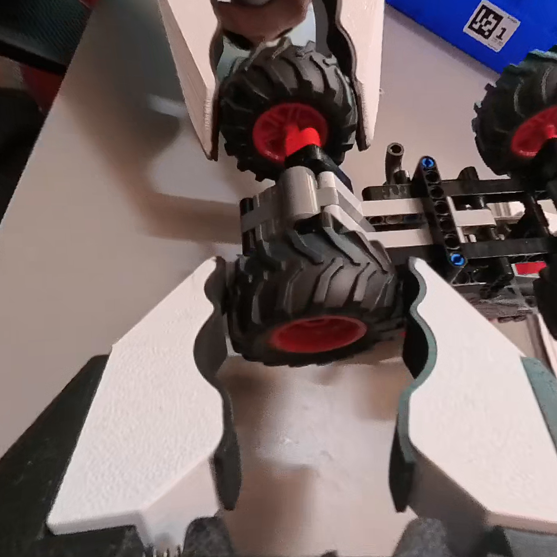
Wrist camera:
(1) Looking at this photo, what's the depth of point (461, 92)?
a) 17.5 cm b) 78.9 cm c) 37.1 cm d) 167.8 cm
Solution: c
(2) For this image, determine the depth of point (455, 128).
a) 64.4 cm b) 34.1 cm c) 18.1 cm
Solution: b
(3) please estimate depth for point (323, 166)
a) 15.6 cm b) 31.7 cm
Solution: a
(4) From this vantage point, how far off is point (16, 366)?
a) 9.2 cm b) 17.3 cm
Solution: b
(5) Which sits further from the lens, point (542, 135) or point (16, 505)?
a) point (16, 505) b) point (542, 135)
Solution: b
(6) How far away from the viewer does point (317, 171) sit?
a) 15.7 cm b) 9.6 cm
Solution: a
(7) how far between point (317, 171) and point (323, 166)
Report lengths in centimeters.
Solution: 0.3 cm
